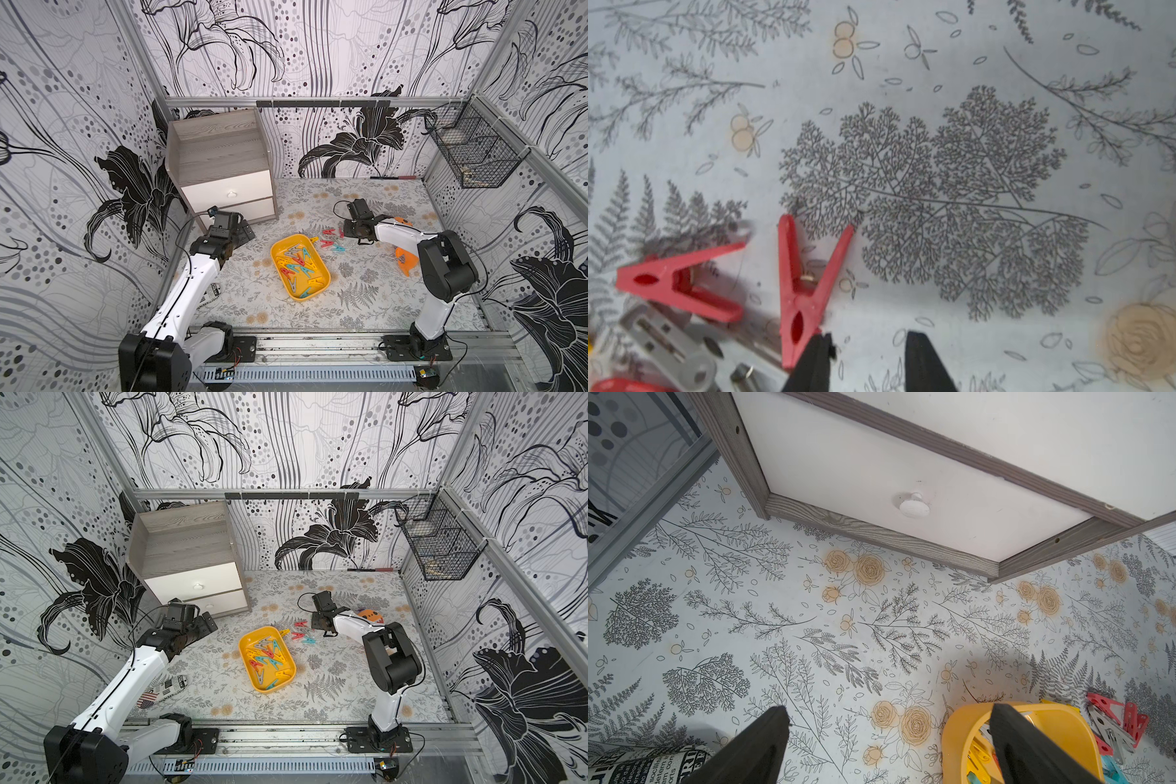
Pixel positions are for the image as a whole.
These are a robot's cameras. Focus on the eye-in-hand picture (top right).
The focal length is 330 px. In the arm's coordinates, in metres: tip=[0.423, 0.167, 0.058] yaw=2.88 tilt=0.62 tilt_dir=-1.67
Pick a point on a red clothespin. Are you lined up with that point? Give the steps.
Red clothespin: pixel (805, 293)
Where the gripper would land if lowered vertically: (880, 311)
Error right in the picture ~ -0.030 m
Error up in the picture ~ 0.008 m
Picture right, in the arm's axes = (cos(yaw), sin(yaw)) = (cos(2.88), sin(2.88)) = (-0.966, 0.259)
Picture up, in the arm's axes = (-sin(yaw), cos(yaw)) = (-0.259, -0.966)
Move = error right * picture right + error up * picture up = -0.030 * (-0.966, 0.259) + 0.008 * (-0.259, -0.966) = (0.027, -0.015) m
Target = tip + move = (0.423, 0.167) + (0.027, -0.015) = (0.450, 0.152) m
Distance to move = sqrt(0.027**2 + (-0.015)**2) = 0.031 m
Lined up (within 0.02 m)? 0.031 >= 0.02, so no
